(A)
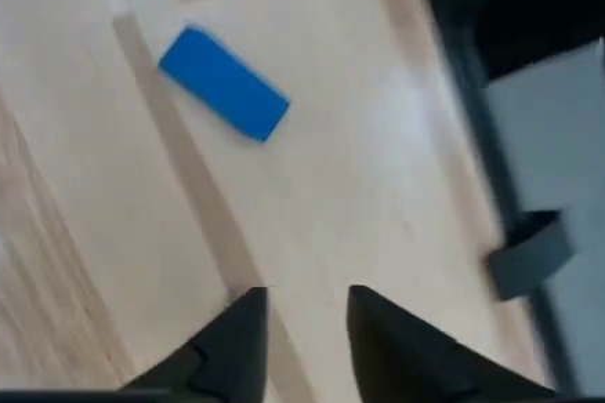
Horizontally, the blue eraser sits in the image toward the left.
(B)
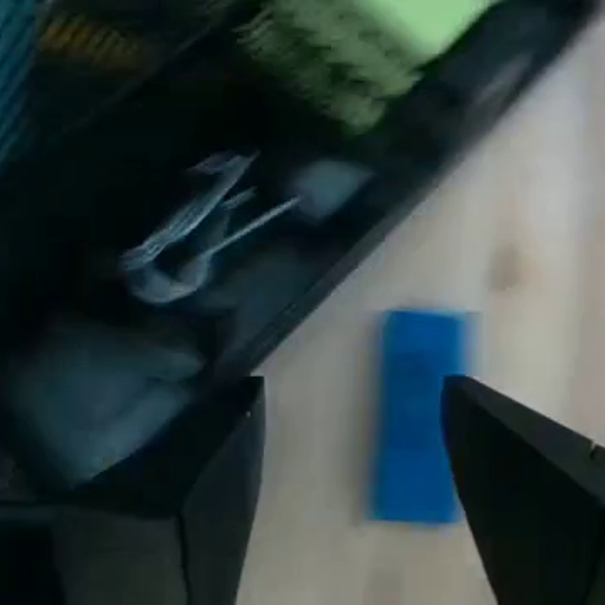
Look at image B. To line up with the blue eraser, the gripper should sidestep right.
